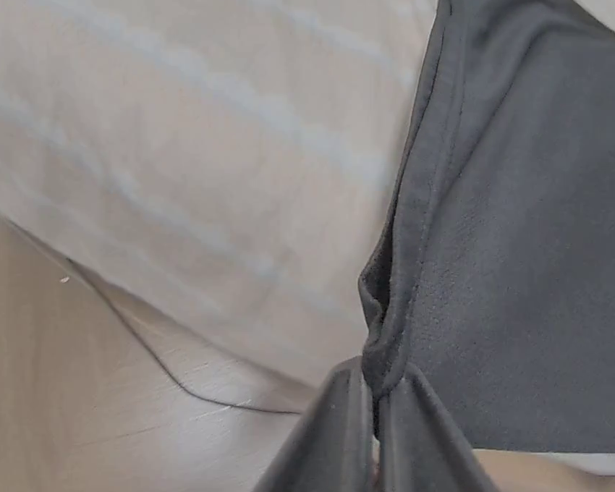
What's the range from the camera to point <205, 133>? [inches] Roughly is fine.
7 inches
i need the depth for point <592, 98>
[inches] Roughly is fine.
8 inches
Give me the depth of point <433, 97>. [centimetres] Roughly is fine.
17 centimetres
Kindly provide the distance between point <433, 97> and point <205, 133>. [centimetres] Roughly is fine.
11 centimetres
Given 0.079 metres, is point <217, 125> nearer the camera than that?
nope
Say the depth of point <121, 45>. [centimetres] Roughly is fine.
18 centimetres
